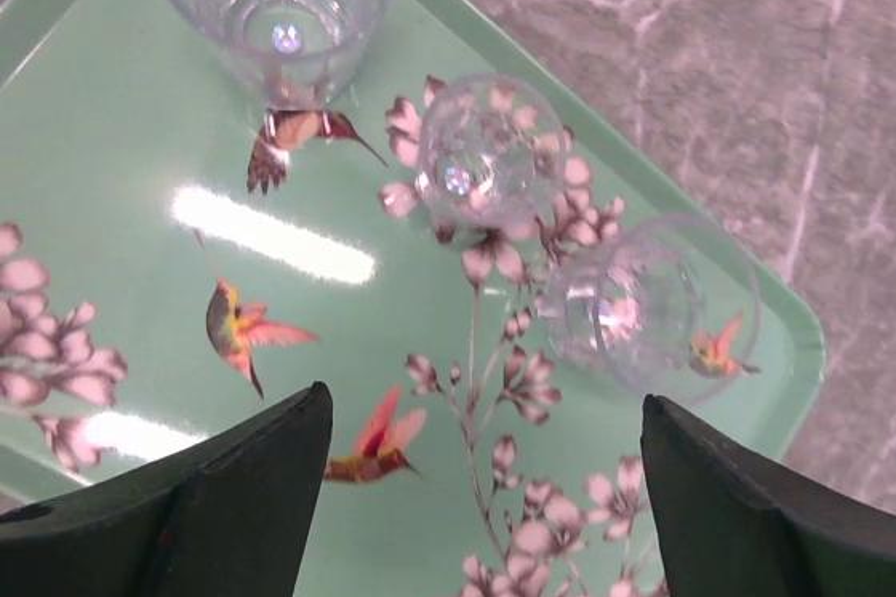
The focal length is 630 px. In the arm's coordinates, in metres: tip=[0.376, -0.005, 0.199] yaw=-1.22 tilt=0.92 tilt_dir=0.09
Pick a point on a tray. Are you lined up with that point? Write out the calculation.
Tray: pixel (130, 132)
Where the gripper would land if it went straight down: (388, 364)
Gap right in the image ≈ -0.118 m
Gap up in the image ≈ 0.107 m
Image right, in the arm's axes = (cos(yaw), sin(yaw)) = (cos(-1.22), sin(-1.22)) = (0.344, -0.939)
Image up, in the arm's axes = (-sin(yaw), cos(yaw)) = (0.939, 0.344)
Move = gap right × image right + gap up × image up = -0.118 × (0.344, -0.939) + 0.107 × (0.939, 0.344) = (0.060, 0.148) m
Goal = tip + move = (0.376, -0.005) + (0.060, 0.148) = (0.436, 0.143) m
Length of the move = √(0.060² + 0.148²) = 0.160 m
Lined up (within 0.02 m)? 0.160 ≥ 0.02, so no
